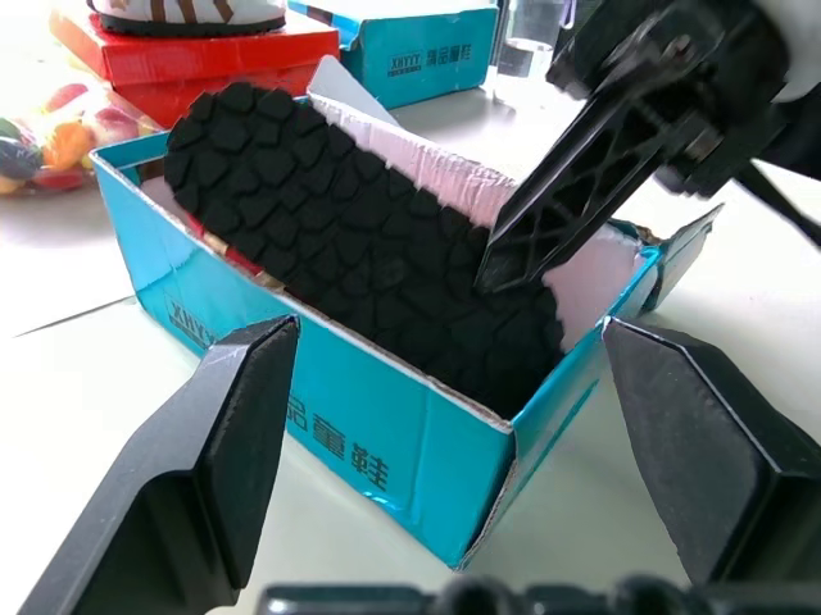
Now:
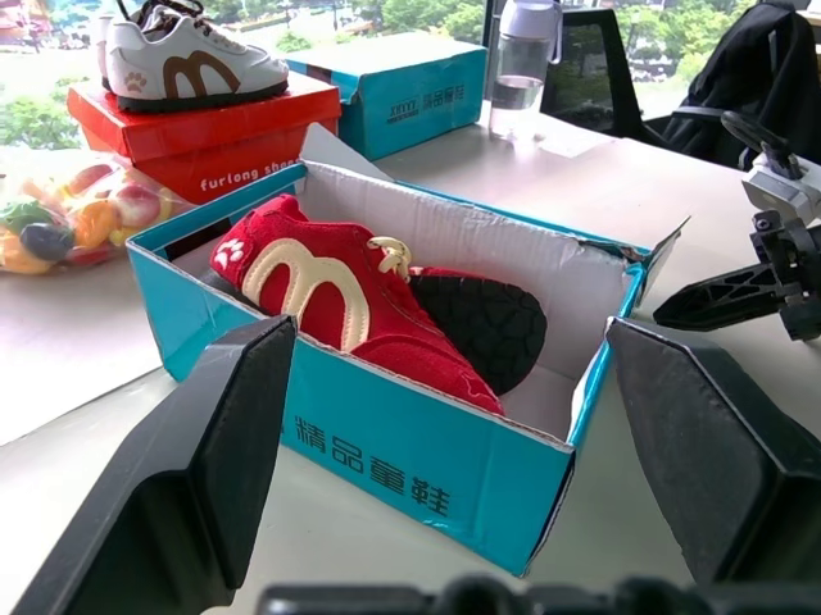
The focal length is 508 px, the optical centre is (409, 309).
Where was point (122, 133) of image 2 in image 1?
[102, 53]
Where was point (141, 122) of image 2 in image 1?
[124, 43]
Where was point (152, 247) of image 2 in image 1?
[119, 164]
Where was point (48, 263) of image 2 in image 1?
[14, 183]
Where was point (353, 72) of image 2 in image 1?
[355, 17]
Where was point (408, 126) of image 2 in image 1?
[409, 81]
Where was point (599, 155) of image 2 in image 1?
hidden
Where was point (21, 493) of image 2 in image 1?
out of view
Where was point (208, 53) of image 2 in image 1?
out of view
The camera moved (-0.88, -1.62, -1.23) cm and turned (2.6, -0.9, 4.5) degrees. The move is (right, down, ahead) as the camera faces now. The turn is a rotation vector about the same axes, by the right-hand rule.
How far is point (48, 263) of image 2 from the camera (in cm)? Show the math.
Match in image 1: (14, 183)
Lens distortion: small
Corrected for the turn = (14, 183) rotated by (-2.6, 0.9, -4.5) degrees = (22, 239)
Shift in x = 22 - 48 = -26 px
Pixels from centre = 22 - 409 = -387 px
Depth = (focal length · move right - pixels from centre · move ahead) / shift = (508 · (-0.88) - (-387) · (-1.23)) / (-26) = (-447.04 - 476.01) / (-26) = -923.05 / (-26) = 35.5 cm
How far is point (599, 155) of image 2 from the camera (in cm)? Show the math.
Match in image 1: hidden, so can't triangulate
Estimated depth ≈ 62.9 cm
